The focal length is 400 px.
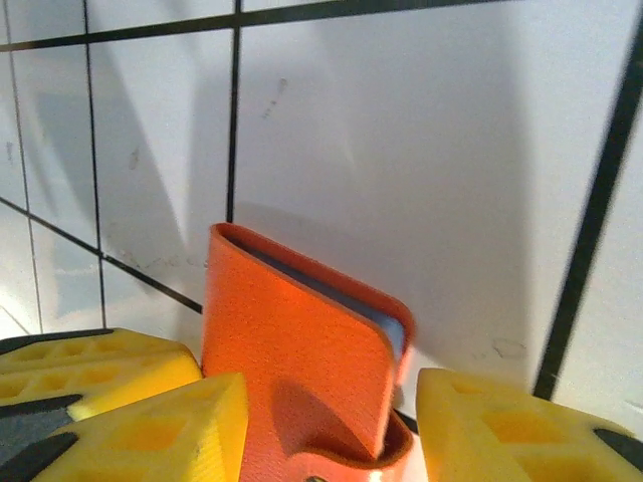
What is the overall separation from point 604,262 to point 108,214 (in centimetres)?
19.4

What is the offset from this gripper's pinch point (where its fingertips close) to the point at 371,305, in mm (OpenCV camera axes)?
(11, -19, 9)

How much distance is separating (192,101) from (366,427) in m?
0.116

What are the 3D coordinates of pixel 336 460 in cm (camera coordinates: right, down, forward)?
(0.4, 5.2, 9.5)

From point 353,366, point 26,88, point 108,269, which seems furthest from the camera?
point 26,88

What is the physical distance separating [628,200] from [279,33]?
9.1 centimetres

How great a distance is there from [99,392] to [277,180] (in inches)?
3.09

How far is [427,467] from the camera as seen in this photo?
86 millimetres

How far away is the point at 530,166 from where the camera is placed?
7.6 cm

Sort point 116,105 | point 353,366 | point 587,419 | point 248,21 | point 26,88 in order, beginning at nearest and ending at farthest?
point 587,419
point 353,366
point 248,21
point 116,105
point 26,88

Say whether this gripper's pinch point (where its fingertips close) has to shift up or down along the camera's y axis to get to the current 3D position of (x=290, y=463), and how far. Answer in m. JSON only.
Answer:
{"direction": "down", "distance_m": 0.025}

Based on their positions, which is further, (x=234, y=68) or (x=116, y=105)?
(x=116, y=105)

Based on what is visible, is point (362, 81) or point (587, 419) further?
point (362, 81)

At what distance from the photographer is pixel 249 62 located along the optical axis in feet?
0.383

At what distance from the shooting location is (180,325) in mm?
165

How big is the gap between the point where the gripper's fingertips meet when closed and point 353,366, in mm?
9

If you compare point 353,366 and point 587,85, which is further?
point 353,366

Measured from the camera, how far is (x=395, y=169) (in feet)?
0.309

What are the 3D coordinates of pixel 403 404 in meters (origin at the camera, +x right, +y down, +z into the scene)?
(0.021, 0.042, 0.103)

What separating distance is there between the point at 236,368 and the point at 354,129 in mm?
76

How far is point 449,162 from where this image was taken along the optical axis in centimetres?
8.6

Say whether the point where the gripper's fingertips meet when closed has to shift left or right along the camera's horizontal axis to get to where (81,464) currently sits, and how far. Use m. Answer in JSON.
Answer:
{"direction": "left", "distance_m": 0.037}

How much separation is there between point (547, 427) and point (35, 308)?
32.5 cm

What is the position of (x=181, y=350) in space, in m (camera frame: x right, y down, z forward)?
(-0.048, 0.036, 0.134)

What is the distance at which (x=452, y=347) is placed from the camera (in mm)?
92

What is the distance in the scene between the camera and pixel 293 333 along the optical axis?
0.328 feet

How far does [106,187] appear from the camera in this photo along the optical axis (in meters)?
0.185
